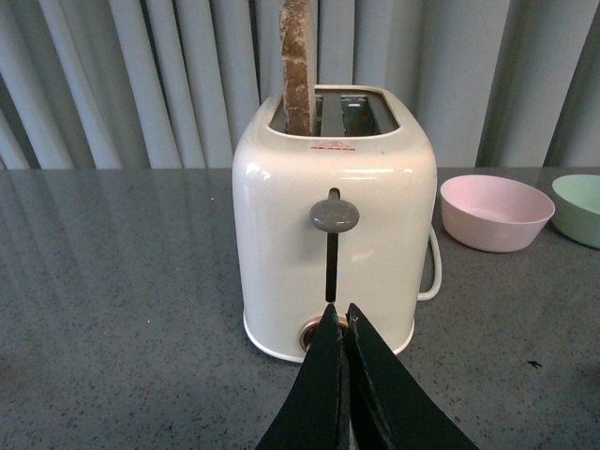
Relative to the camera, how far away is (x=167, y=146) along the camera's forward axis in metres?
0.588

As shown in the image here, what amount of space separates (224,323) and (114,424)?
0.339 ft

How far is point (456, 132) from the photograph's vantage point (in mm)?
570

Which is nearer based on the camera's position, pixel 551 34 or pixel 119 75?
pixel 551 34

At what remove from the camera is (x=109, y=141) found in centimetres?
59.2

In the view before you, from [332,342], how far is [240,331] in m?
0.236

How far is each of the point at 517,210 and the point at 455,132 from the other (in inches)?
7.30

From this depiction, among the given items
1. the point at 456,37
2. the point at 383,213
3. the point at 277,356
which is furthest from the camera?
the point at 456,37

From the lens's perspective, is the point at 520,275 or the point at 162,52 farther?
the point at 162,52

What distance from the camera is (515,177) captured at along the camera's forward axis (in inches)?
22.65

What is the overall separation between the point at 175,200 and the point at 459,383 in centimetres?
40.7

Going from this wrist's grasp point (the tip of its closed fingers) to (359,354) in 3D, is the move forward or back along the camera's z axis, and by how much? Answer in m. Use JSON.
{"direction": "back", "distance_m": 0.025}

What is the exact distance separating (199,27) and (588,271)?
53.2 centimetres

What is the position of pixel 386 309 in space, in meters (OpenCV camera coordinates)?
(0.055, 0.050, 0.236)

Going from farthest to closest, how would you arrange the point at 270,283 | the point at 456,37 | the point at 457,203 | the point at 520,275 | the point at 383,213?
the point at 456,37, the point at 457,203, the point at 520,275, the point at 270,283, the point at 383,213

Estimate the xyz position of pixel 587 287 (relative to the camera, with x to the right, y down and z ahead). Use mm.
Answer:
(270, 53, 348)

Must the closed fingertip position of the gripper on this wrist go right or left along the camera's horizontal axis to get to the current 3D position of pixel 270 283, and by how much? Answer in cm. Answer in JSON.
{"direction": "left", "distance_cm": 2.7}

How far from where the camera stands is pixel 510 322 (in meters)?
0.309

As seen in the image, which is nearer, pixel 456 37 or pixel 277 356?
pixel 277 356

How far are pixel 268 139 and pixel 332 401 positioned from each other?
0.174 meters

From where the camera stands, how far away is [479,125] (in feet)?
1.848

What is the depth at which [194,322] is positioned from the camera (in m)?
0.313

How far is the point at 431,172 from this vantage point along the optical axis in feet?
0.671

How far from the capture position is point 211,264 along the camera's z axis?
0.383 meters

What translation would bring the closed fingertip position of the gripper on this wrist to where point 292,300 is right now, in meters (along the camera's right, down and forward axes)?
(-0.013, 0.021, 0.127)

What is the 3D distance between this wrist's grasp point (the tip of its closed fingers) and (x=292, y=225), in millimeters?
104

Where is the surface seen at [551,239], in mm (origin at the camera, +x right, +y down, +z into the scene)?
(284, 10, 419)
